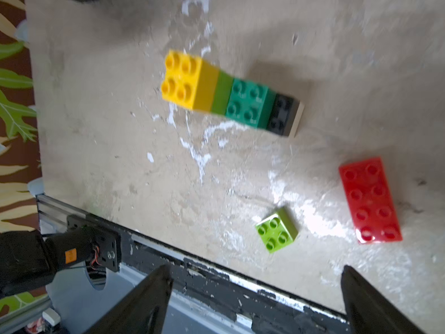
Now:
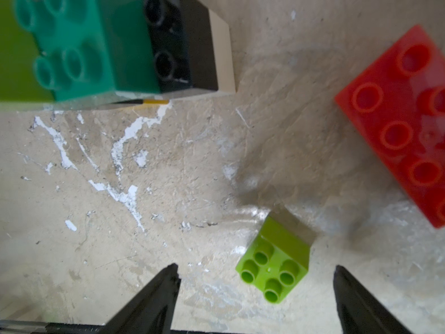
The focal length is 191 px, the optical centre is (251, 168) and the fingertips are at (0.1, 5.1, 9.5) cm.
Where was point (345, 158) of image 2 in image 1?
[334, 196]
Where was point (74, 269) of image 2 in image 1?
[135, 186]
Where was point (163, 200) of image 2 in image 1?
[224, 171]
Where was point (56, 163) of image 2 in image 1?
[162, 116]
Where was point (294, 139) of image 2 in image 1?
[313, 174]
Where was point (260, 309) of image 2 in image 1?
[253, 258]
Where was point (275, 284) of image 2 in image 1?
[273, 241]
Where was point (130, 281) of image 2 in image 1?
[174, 209]
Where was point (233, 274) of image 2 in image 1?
[247, 231]
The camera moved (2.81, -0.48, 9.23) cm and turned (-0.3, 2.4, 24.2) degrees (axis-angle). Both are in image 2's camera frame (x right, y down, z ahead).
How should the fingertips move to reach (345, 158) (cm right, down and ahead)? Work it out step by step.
Same point in image 1: (334, 196)
Lens distortion: small, but non-square pixels can throw off triangulation
Estimated depth ~ 9.7 cm
Right of the camera = (x - centre x) * depth / focal length = (345 - 251) * 9.7 / 191 = 4.8 cm
Down from the camera = (y - centre y) * depth / focal length = (158 - 168) * 9.7 / 191 = -0.5 cm
Offset = (right, down, depth) - fingertips = (4.8, -0.5, 9.7) - (0.1, 5.1, 9.5) = (4.7, -5.6, 0.2) cm
Is that point where the fingertips would close? no
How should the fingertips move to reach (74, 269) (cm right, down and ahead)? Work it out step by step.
Same point in image 1: (135, 186)
Lens distortion: small
Without the rotation = (135, 186) rotated by (0.3, -2.4, -24.2) degrees = (142, 234)
Parallax in x = 142 - 74 = 68 px
Pixels from centre = 142 - 251 = -109 px
Depth = (focal length * move right - pixels from centre * move ahead) / parallax = (191 * 2.81 - (-109) * 9.23) / 68 = (536.71 - (-1006.07)) / 68 = 1542.78 / 68 = 22.7 cm
Right of the camera ~ -21.1 cm
Down from the camera ~ 11.3 cm
Offset = (right, down, depth) - fingertips = (-21.1, 11.3, 22.7) - (0.1, 5.1, 9.5) = (-21.2, 6.2, 13.2) cm
Is that point where the fingertips would close? no
